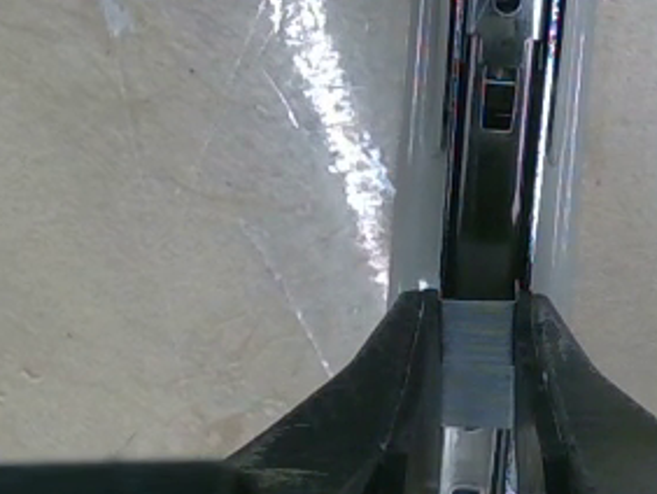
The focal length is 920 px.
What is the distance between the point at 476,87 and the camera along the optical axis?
0.14m

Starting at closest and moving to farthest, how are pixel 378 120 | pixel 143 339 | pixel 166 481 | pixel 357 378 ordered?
pixel 166 481 < pixel 357 378 < pixel 378 120 < pixel 143 339

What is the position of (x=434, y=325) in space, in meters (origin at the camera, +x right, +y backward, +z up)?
(0.015, -0.126, -0.011)

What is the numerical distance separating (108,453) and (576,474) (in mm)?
156

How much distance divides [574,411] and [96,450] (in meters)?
0.14

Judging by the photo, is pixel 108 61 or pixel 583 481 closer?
pixel 583 481

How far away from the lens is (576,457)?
0.08m

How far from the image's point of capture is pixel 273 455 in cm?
8.4

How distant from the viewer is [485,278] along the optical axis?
15.3 centimetres

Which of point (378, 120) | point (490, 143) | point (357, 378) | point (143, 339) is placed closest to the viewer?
point (357, 378)

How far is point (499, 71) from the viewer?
0.14 meters

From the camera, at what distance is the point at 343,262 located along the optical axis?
0.18 meters

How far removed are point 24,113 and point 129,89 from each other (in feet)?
0.07

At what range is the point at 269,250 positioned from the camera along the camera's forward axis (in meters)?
0.19

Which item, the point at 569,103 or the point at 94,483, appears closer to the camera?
the point at 94,483

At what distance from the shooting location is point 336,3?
16.7 cm

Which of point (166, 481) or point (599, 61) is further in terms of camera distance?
point (599, 61)

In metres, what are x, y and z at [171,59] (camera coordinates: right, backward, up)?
(-0.029, -0.176, 0.035)

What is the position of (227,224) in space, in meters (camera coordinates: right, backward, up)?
(-0.019, -0.187, 0.005)

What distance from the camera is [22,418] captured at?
21.2cm

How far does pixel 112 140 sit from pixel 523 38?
0.276 feet

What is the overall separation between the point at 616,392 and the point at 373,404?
0.03 m

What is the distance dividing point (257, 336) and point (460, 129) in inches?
2.76
